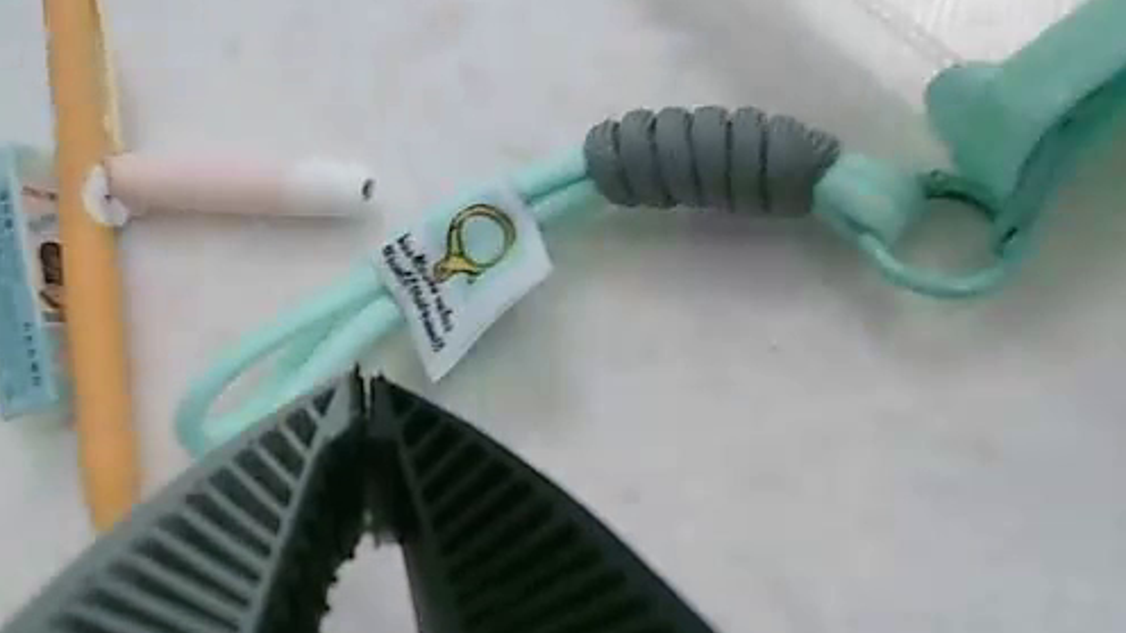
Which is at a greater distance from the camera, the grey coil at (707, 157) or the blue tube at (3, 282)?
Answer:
The blue tube.
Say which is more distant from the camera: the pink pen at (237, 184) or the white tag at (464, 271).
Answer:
The pink pen.
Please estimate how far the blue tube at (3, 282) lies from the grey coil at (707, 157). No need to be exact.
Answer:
13 cm.
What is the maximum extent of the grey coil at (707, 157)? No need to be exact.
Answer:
3 cm.
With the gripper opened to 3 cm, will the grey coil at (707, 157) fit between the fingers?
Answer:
Yes.
